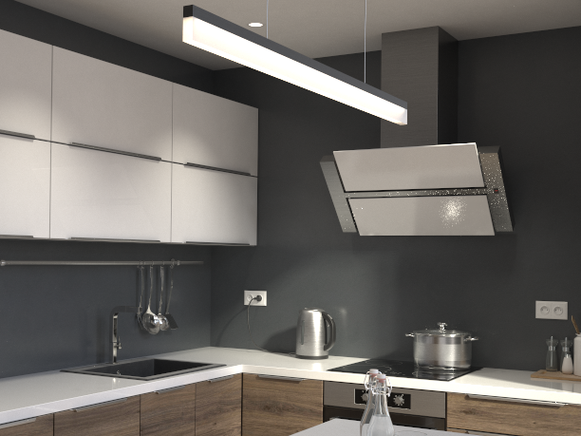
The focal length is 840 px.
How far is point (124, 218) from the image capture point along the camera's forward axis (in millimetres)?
3834

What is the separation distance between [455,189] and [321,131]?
3.13ft

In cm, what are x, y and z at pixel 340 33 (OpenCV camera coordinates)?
(25, -91, 422)

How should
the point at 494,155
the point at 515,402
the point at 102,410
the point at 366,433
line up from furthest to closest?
the point at 494,155 > the point at 515,402 > the point at 102,410 > the point at 366,433

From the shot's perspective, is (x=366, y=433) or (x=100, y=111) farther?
(x=100, y=111)

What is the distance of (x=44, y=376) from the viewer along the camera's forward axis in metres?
3.66

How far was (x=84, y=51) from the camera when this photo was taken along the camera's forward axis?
4.08m

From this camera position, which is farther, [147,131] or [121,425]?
[147,131]

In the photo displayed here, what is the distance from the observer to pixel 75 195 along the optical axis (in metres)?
3.55

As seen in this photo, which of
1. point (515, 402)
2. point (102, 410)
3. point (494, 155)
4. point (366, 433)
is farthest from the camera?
point (494, 155)

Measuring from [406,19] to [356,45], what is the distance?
0.52 meters

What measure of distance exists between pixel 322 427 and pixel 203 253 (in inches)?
95.3

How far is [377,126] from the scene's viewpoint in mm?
4537

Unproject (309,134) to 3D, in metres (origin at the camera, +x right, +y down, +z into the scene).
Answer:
(0.11, -0.47, 4.73)

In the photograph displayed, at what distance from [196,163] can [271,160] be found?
2.14ft

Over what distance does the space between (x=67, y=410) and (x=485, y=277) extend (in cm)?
217

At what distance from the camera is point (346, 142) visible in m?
4.62

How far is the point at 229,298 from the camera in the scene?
16.2 ft

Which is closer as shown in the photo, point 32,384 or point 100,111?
point 32,384

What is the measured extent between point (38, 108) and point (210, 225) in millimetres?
1311

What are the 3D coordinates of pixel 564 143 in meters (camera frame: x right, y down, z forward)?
(1.30, -0.35, 4.07)

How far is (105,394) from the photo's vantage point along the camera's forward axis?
3.28m

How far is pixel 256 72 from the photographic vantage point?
16.1 ft
